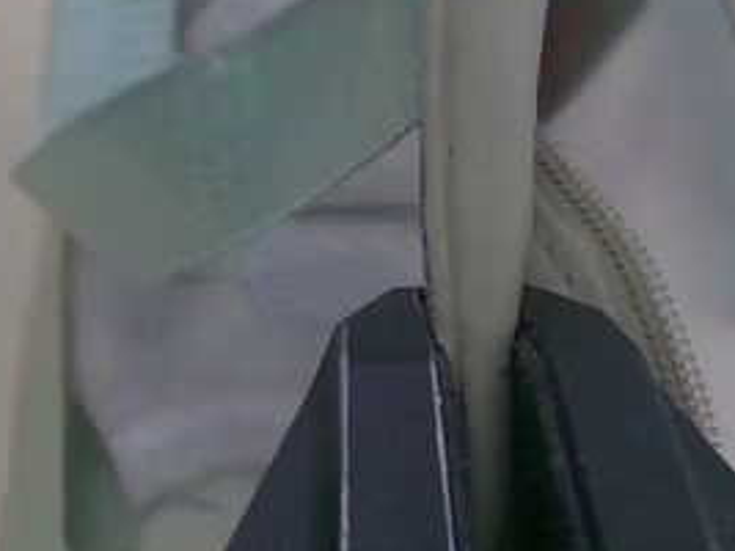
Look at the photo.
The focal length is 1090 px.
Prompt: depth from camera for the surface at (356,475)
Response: 6.6 cm.

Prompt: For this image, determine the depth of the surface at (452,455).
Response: 6.8 cm.

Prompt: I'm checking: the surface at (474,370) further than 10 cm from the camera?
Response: No.

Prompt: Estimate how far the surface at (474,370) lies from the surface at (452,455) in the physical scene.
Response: 1.2 cm.

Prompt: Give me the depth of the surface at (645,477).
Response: 6.7 cm.

